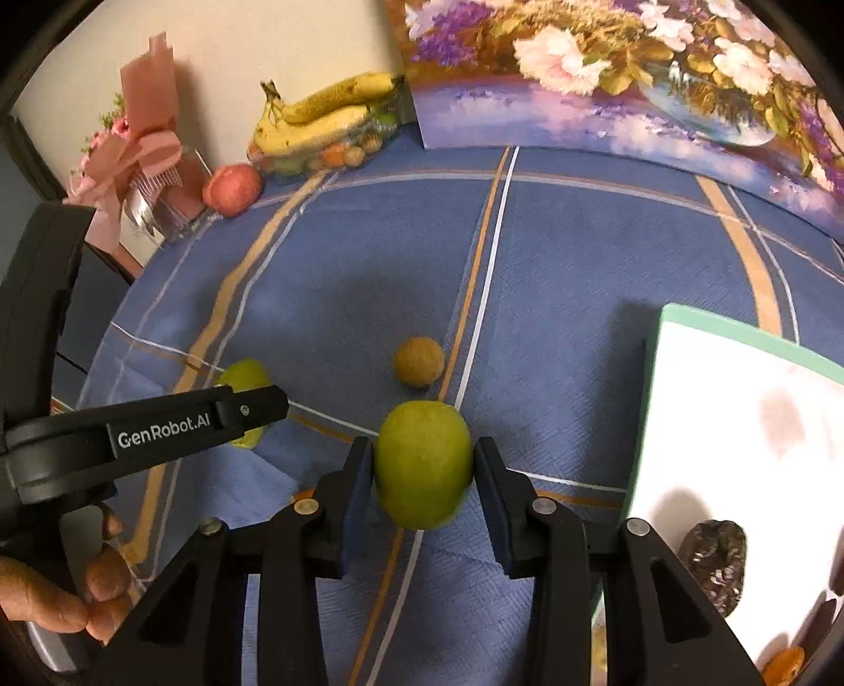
Query: If a photographer sorted just the small pale brown fruit located at 420,358 and the yellowish fruit located at 423,463 into near and far layers, would the yellowish fruit located at 423,463 go in the background or the foreground?
Result: the foreground
Query: Suppose someone stood far beyond both objects, looking straight back toward the camera. Which would be farther from them, the yellowish fruit located at 423,463 or the small pale brown fruit located at 420,358?
Result: the yellowish fruit
